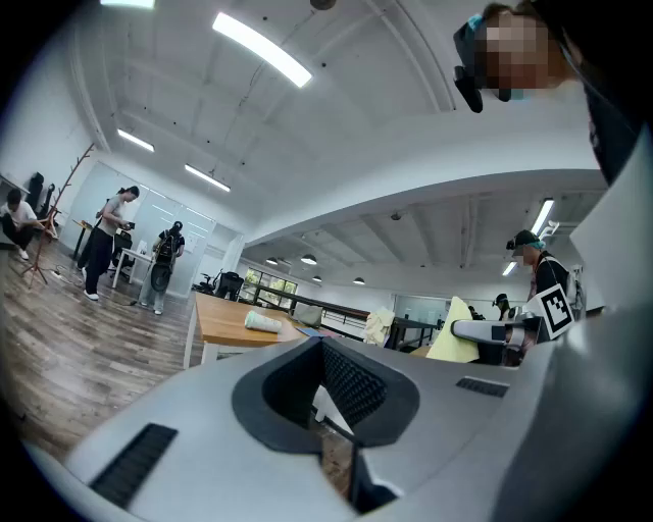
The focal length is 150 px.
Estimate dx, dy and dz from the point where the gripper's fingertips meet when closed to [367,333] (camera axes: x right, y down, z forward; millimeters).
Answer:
(315, 480, 930)

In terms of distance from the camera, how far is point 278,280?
660.1cm

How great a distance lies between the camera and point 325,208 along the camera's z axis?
84.99 inches

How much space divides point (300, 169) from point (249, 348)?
375.4 centimetres

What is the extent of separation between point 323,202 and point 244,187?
10.882 ft

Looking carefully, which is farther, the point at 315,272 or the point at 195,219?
the point at 315,272

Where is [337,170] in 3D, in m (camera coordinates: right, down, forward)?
(0.232, -1.551, 2.404)

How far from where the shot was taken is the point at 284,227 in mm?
2920

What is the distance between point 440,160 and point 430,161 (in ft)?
0.351

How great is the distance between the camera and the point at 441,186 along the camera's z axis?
3.660ft

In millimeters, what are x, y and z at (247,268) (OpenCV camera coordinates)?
(-3432, 338, 6514)

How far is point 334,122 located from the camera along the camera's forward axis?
2127mm

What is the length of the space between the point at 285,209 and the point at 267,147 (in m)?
1.481

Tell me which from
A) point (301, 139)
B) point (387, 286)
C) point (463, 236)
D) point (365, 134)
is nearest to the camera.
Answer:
point (365, 134)

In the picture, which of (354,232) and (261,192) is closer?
(261,192)

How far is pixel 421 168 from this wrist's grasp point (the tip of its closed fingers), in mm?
1838

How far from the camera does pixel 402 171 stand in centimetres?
144.5

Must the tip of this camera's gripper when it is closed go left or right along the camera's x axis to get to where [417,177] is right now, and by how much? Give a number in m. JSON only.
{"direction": "right", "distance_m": 0.926}

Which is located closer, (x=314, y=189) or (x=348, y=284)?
(x=314, y=189)

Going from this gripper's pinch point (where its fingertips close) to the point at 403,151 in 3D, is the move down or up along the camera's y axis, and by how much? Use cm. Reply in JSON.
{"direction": "up", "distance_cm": 141.4}

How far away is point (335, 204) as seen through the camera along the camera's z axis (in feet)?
6.689

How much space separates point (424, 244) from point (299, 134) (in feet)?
15.471

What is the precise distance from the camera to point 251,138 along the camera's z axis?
2.616 meters

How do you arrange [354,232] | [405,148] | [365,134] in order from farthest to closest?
[354,232]
[365,134]
[405,148]

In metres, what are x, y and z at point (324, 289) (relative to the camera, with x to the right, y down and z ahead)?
(0.065, 1.413, 7.675)

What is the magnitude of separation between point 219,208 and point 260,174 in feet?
5.357

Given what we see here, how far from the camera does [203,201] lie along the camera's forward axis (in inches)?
142.90
